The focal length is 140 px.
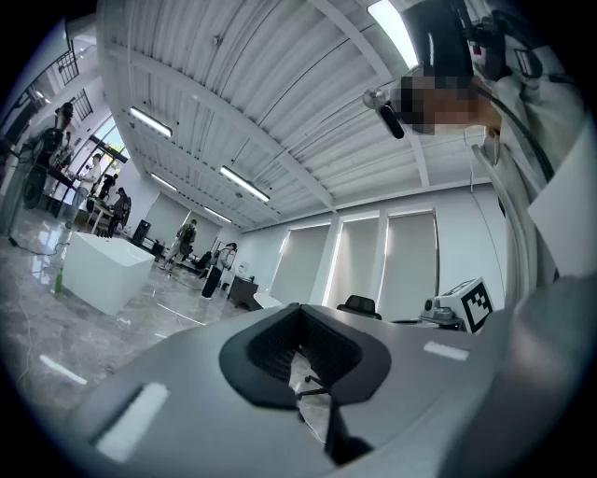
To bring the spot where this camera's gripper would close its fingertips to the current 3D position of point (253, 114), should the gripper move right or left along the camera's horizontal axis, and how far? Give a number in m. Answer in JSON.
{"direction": "left", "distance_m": 0.651}

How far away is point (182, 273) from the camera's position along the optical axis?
4197 millimetres

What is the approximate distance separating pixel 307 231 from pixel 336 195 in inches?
48.39

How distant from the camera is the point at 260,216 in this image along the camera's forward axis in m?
4.925

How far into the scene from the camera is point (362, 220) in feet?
8.509

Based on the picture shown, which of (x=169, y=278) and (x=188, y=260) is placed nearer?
(x=169, y=278)

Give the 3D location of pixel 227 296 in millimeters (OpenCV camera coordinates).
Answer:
(-2312, 1984, 4141)

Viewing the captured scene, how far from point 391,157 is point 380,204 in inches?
34.99

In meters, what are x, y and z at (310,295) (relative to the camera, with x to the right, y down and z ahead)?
(0.254, 1.192, 2.691)

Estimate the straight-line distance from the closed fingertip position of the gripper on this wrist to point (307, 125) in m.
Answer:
2.165

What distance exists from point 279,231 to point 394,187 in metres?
3.366

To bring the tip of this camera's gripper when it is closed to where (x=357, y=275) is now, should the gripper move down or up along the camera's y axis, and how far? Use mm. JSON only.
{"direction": "down", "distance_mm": 613}

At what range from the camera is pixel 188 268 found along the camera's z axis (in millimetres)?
5380

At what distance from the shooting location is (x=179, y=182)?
388.0 cm

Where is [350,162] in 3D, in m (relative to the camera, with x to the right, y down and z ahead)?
(0.822, -1.144, 1.974)

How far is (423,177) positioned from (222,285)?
639.4 cm

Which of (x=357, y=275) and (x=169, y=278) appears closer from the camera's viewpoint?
(x=357, y=275)

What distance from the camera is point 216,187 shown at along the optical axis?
384.6cm

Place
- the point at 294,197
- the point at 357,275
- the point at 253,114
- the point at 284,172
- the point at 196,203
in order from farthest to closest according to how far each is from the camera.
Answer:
the point at 196,203, the point at 294,197, the point at 284,172, the point at 357,275, the point at 253,114

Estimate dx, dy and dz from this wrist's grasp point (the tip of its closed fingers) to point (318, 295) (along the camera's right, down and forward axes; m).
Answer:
(0.370, 1.014, 2.292)

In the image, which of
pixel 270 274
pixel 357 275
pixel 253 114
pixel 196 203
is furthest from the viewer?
pixel 196 203

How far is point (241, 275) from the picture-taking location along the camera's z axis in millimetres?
4535

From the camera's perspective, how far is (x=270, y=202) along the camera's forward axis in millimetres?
3800

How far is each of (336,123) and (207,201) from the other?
4.935m

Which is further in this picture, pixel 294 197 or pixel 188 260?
pixel 188 260

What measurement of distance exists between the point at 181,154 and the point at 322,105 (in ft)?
11.016

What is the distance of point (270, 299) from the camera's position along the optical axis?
9.091 ft
